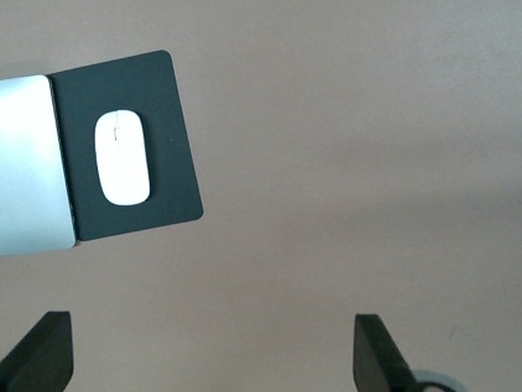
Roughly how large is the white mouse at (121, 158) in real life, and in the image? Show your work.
Physical span: about 11.4 cm
Edges: (115, 110), (127, 205)
Apparent span = sqrt((127 - 115)^2 + (205 - 110)^2) = 96 px
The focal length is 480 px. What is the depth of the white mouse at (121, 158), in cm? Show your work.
Depth = focal length * physical span / apparent span = 480 * 11.4 / 96 = 57.0 cm
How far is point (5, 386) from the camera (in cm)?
11.3
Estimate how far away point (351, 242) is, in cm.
58.7
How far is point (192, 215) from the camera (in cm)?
58.7
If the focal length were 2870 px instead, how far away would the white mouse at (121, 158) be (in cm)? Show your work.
Depth = focal length * physical span / apparent span = 2870 * 11.4 / 96 = 340.8 cm
